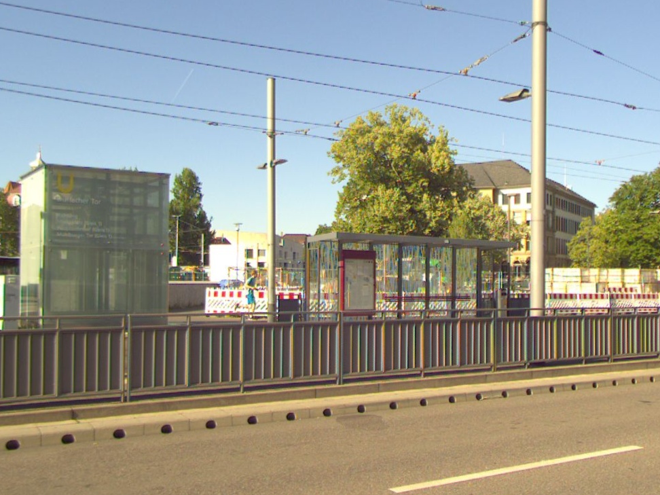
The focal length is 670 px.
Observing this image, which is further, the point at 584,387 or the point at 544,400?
the point at 584,387

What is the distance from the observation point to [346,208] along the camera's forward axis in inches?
2987

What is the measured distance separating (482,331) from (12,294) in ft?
40.9

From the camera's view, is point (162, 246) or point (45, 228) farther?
point (162, 246)

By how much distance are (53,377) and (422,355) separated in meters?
5.07

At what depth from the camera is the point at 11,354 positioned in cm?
698

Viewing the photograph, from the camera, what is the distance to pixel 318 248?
21381 mm

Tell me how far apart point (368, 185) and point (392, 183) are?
4123 millimetres

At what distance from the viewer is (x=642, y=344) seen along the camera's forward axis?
40.9 feet

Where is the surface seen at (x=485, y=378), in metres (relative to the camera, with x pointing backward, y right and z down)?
(-10.14, 2.37, 1.92)

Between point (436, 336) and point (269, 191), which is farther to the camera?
point (269, 191)

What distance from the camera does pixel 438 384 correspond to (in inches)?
372

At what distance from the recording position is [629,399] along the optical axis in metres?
8.94

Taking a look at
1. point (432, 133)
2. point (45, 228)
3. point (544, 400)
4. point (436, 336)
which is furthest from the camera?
point (432, 133)

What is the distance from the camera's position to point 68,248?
691 inches

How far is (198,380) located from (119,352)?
1001 mm

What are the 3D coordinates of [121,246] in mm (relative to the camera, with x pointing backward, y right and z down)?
(-18425, -5727, -29)

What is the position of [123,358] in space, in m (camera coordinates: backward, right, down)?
(-7.58, -2.34, 1.22)

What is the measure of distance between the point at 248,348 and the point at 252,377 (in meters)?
0.38

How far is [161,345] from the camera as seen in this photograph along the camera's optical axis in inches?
310

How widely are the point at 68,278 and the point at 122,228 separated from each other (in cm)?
196

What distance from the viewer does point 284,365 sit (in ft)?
28.3

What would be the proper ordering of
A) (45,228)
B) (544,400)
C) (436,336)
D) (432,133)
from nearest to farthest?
(544,400)
(436,336)
(45,228)
(432,133)
